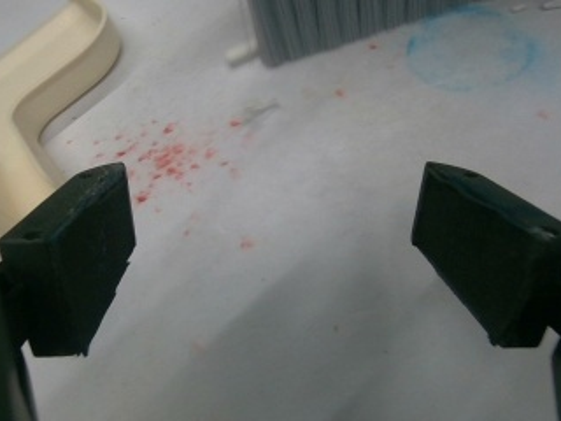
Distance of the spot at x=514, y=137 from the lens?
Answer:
13.0 centimeters
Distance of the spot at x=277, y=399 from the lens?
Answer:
10.5 centimeters
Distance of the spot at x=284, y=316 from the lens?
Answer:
11.6 centimeters
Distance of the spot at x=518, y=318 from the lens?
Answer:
5.4 centimeters
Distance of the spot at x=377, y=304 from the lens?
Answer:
11.2 centimeters
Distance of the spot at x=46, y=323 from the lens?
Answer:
6.0 centimeters
